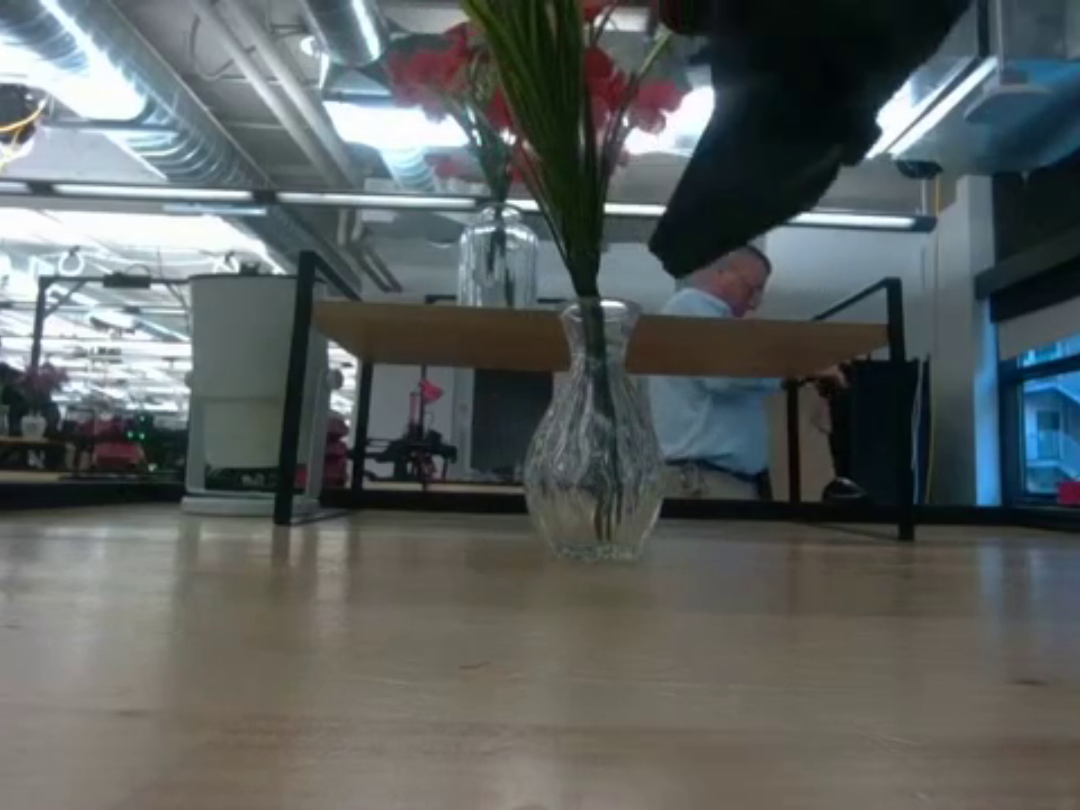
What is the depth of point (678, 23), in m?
0.33
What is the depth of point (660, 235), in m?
0.29
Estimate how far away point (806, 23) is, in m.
0.21
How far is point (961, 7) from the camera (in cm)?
26.7
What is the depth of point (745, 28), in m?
0.31
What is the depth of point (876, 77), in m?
0.21
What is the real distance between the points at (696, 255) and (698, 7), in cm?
10.3
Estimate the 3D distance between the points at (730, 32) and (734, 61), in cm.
8.9
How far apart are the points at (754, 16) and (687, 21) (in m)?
0.04
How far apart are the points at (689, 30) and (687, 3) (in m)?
0.02
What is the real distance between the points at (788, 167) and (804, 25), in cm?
5.5
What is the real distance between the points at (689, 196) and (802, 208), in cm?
8.8
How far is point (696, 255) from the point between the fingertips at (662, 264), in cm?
3.1
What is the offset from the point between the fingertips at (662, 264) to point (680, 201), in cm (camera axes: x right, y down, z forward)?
0.2, -1.7, -3.9
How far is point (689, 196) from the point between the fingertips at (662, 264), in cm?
4.4
